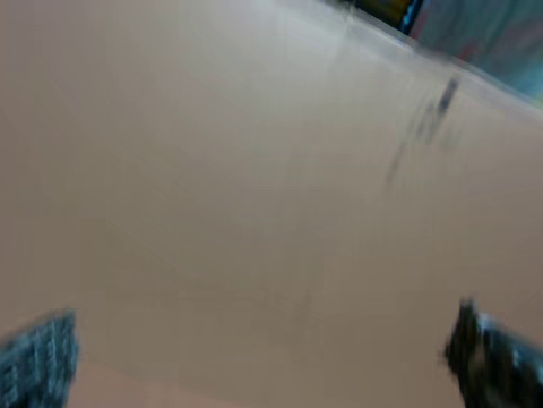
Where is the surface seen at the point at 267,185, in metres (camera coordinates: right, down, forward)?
(-0.008, -0.033, 0.653)

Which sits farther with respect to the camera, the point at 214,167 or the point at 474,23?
the point at 474,23

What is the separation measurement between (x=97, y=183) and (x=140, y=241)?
12.0 cm

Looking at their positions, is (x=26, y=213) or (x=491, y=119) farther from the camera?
(x=491, y=119)

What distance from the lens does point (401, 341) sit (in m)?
0.773

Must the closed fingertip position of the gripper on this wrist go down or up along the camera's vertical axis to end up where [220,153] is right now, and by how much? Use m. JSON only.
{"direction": "up", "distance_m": 0.120}

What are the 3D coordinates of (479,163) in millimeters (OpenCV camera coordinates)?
(403, -78, 734)

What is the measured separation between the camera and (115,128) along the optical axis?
57.9 centimetres

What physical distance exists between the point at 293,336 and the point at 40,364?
68.3 cm

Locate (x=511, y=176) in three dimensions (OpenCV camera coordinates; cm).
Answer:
(47.9, -5.5, 75.5)

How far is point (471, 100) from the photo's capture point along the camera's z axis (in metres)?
0.692

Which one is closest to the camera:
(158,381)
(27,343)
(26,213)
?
(27,343)

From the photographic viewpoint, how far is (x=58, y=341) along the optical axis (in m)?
0.082

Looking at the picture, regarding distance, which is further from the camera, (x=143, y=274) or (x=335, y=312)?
(x=335, y=312)

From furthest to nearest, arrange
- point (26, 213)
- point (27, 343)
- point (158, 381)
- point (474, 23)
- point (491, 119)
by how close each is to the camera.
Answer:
1. point (474, 23)
2. point (491, 119)
3. point (158, 381)
4. point (26, 213)
5. point (27, 343)

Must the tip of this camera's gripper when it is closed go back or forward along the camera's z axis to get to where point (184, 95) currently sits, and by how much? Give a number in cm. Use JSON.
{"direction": "forward", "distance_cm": 49.8}

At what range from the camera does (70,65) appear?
1.804 ft

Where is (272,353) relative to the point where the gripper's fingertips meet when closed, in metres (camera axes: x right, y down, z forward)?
(0.006, 0.253, 0.614)

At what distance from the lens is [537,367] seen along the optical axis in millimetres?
70

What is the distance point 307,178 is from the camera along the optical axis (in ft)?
2.187

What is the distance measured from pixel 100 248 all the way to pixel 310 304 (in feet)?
1.303

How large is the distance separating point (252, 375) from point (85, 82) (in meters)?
0.599

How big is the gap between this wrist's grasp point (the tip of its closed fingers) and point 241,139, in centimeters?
55.3

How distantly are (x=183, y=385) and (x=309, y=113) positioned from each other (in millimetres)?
546

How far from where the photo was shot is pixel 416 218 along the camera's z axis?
2.398 ft

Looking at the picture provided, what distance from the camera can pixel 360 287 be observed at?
730 millimetres

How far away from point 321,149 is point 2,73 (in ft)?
1.707
